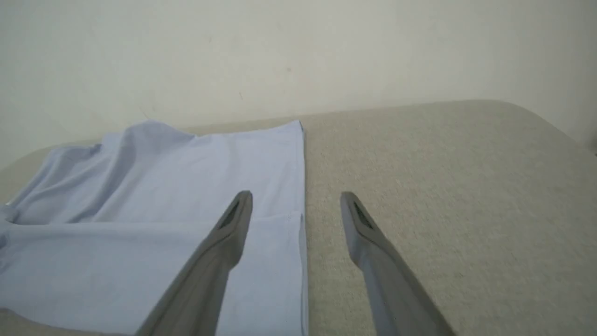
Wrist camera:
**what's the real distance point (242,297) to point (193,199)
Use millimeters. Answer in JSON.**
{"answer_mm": 139}

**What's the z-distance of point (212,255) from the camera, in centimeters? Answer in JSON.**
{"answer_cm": 7.1}

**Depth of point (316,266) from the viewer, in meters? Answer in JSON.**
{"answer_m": 0.203}

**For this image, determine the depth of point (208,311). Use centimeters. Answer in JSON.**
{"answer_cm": 6.3}

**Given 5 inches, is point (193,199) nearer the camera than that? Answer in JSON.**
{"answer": false}

